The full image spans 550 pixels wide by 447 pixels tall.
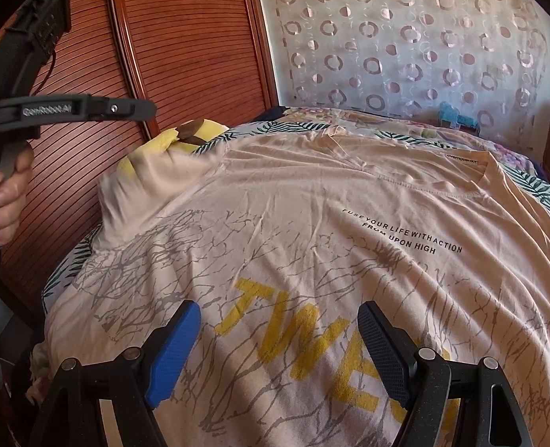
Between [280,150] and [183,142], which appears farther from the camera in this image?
[183,142]

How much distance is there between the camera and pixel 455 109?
129.4 cm

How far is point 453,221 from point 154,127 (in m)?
0.85

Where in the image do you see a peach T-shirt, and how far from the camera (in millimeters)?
(321, 216), 195 millimeters

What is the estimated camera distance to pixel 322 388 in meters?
0.10

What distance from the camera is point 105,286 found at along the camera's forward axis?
0.586ft

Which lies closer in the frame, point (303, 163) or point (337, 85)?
point (303, 163)

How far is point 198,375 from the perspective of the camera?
11.2cm

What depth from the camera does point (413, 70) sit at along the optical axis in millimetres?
1316

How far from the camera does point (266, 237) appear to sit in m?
0.19

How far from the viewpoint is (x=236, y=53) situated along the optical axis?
912 mm

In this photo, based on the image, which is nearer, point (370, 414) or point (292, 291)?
point (370, 414)

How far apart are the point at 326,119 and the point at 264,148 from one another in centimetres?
93.8

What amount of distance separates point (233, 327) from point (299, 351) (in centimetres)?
4.3

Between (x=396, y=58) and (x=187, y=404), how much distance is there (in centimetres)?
202.2

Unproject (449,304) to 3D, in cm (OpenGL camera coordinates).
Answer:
(10.4, -4.6, -11.2)

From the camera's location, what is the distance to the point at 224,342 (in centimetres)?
12.7

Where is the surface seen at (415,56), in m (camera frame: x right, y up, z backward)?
(0.986, 1.218, -1.236)
